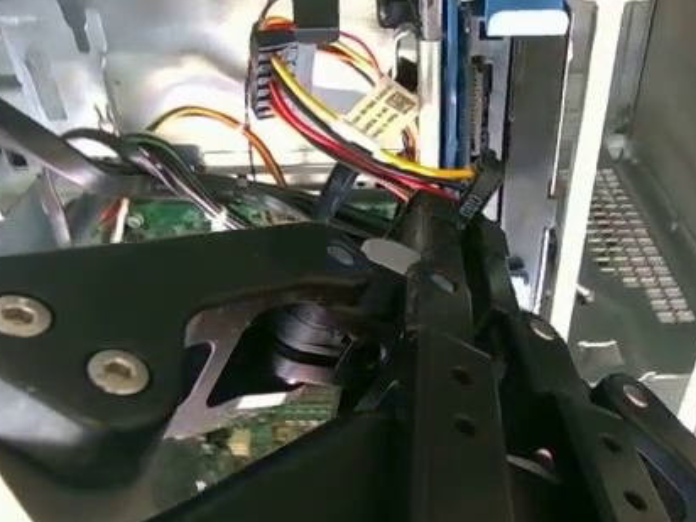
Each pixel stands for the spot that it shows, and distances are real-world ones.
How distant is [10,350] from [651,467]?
93 millimetres

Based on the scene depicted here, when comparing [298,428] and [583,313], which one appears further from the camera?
[298,428]

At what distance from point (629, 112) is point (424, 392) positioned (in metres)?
0.267

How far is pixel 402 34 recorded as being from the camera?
0.894 feet

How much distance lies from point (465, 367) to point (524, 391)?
0.022 m

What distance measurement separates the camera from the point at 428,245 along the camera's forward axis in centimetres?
13.3

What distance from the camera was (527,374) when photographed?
0.111 metres

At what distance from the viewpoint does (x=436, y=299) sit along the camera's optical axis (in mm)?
116

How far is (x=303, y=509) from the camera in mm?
69

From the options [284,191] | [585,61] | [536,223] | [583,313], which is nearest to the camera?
[585,61]

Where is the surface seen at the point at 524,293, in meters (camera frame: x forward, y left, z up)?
(0.183, -0.049, -0.009)

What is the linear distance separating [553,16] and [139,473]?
0.114 meters

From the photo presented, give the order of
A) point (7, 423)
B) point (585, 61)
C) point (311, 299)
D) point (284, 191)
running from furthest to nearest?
1. point (284, 191)
2. point (585, 61)
3. point (311, 299)
4. point (7, 423)

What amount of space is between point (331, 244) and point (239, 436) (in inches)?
13.42

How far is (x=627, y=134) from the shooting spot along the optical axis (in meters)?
0.310

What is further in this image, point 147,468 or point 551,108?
point 551,108

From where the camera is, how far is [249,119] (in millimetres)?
329

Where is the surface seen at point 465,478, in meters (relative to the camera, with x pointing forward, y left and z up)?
(0.072, -0.013, -0.024)

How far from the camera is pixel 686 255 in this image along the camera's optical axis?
0.238 metres

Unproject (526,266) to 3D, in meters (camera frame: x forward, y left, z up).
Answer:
(0.181, -0.049, -0.001)

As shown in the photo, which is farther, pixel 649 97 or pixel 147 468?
pixel 649 97

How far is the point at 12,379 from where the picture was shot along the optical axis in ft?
0.216

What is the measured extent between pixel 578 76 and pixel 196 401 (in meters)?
0.112
